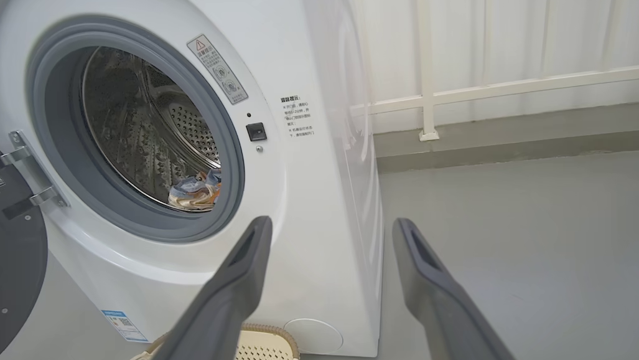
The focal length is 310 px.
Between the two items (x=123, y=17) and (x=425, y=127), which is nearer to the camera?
(x=123, y=17)

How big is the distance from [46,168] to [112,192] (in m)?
0.100

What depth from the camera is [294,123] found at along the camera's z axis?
13.24 inches

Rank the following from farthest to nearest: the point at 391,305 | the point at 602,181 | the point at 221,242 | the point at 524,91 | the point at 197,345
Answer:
the point at 524,91 > the point at 602,181 > the point at 391,305 > the point at 221,242 > the point at 197,345

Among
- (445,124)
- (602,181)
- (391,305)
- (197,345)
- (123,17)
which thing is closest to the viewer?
(197,345)

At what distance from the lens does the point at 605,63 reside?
90.8 centimetres

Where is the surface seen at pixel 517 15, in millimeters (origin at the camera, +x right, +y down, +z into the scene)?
(612, -504, 893)

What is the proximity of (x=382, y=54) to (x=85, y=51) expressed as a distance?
832 millimetres

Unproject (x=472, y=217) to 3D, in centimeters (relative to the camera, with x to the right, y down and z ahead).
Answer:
(42.2, 10.1, 82.4)

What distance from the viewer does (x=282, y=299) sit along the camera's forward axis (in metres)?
0.488

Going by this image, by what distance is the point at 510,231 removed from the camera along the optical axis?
748mm

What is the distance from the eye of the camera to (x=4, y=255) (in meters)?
0.443

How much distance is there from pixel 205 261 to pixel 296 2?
0.418 metres

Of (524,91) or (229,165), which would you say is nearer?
(229,165)

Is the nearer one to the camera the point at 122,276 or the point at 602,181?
the point at 122,276

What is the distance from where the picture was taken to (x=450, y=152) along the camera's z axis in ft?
3.326

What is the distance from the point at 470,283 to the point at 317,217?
441 millimetres

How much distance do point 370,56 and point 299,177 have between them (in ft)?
2.545

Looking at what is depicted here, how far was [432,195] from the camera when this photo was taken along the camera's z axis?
3.076 ft

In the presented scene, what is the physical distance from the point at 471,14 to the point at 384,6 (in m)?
0.268

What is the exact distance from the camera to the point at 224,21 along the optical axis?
0.298 m

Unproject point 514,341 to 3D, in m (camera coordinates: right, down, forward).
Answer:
(0.336, 0.277, 0.509)

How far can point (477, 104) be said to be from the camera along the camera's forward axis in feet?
3.551
